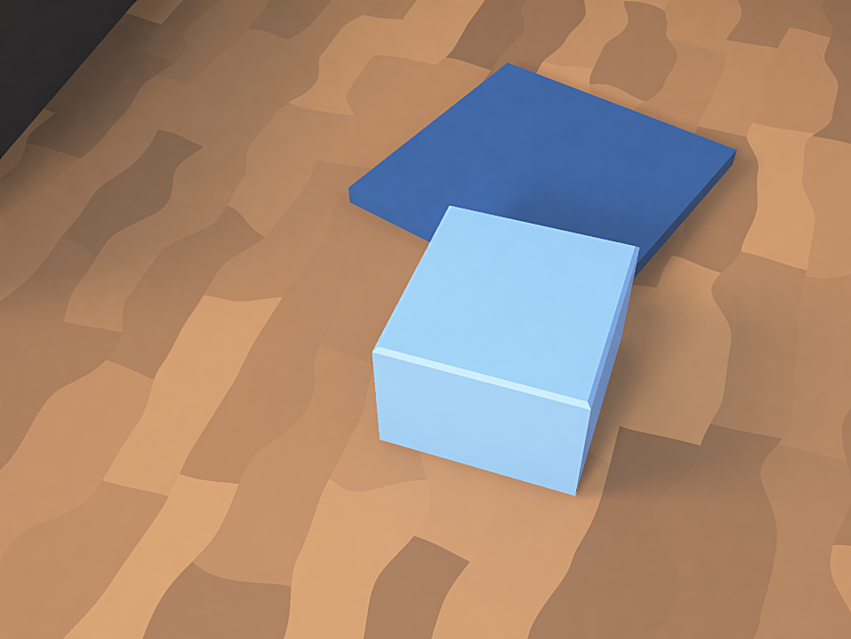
**Question:** I'm checking: the block at column 504, row 347 further than 10 in from the camera? Yes or no?
**Answer:** no

**Question:** Compute the depth of the tile at column 547, row 165 in camera coordinates. Measure in inches.
**Answer:** 11.9

**Question:** What's the distance to the spot at pixel column 397, row 353 from the camera position (inches)?
**Answer:** 8.2

**Question:** In the actual world, the block at column 504, row 347 is how far from the tile at column 547, row 165 (inches)?
**Answer:** 4.3

